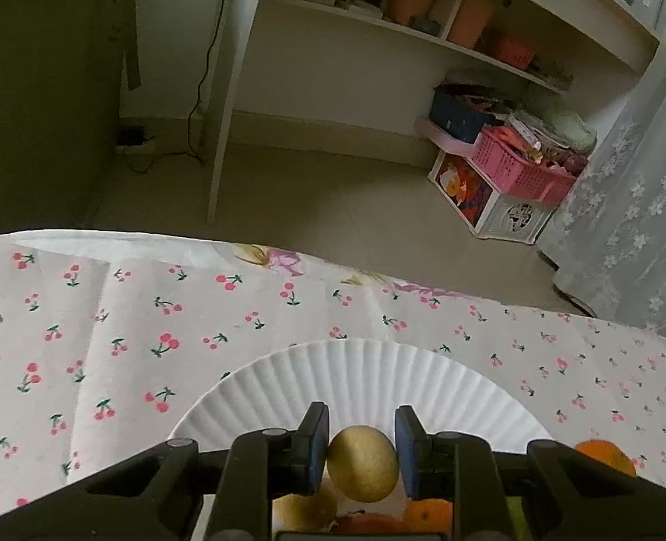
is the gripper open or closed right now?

closed around an object

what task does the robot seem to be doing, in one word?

picking

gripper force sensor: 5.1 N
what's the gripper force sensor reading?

the gripper force sensor reads 5.1 N.

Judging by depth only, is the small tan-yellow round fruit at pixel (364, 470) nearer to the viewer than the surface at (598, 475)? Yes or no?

No

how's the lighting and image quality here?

the lighting is soft and a bit dim, but the picture is clear enough to make things out.

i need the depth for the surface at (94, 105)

That's 0.626 m.

